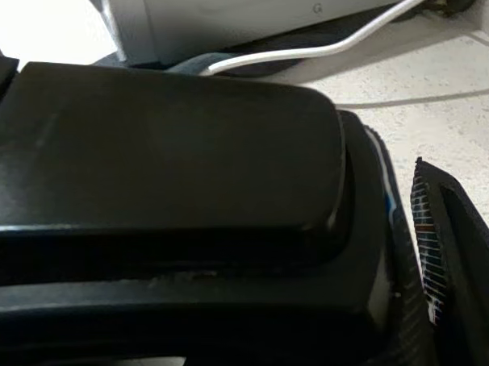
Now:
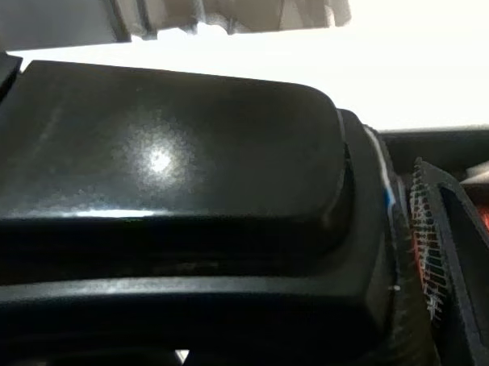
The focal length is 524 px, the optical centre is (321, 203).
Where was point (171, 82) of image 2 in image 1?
on the gripper
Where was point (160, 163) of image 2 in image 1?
moved
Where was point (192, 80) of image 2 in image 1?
on the gripper
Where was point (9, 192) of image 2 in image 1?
on the gripper
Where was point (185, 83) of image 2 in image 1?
on the gripper
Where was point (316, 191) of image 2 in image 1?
on the gripper
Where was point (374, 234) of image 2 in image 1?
on the gripper
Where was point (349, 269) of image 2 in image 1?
on the gripper
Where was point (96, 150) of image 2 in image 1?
on the gripper
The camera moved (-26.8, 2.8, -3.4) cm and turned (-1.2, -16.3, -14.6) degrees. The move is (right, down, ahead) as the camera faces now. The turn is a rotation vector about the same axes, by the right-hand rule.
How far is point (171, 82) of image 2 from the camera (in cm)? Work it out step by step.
Match in image 1: it moves with the camera, so can't triangulate
Depth by eye ≈ 7.5 cm
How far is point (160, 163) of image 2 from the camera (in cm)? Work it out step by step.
Match in image 1: it moved, so can't triangulate
Depth by eye ≈ 6.2 cm
